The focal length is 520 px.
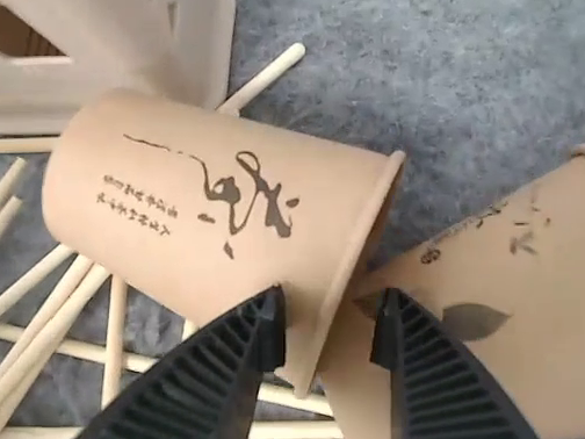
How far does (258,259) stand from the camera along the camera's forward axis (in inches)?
5.38

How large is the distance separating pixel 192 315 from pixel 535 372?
93 millimetres

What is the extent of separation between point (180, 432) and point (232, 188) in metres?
0.070

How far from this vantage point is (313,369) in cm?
13.4

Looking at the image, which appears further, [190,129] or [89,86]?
[89,86]

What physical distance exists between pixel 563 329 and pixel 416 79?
0.376 feet

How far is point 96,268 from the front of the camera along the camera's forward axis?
0.205m

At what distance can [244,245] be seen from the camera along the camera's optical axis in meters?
0.138

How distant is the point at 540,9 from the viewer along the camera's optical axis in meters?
0.196

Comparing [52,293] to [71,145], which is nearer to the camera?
[71,145]

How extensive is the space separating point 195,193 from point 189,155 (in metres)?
0.012

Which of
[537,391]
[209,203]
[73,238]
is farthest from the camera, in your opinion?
[73,238]

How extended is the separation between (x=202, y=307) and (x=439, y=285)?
0.215 feet

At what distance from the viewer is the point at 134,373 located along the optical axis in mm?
196

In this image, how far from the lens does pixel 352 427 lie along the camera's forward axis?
0.460ft

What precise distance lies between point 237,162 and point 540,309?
0.086 meters

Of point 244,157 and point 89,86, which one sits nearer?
point 244,157

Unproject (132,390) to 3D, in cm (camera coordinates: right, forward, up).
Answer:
(-2.8, 9.4, -3.0)

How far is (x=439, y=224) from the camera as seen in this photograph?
184mm

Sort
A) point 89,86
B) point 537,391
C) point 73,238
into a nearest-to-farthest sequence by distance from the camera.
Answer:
point 537,391
point 73,238
point 89,86

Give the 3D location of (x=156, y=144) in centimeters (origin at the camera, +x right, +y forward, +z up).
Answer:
(-3.9, 15.4, 2.2)

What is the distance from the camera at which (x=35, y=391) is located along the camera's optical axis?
201 mm

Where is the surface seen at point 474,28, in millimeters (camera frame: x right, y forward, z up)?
(70, 199, 73)
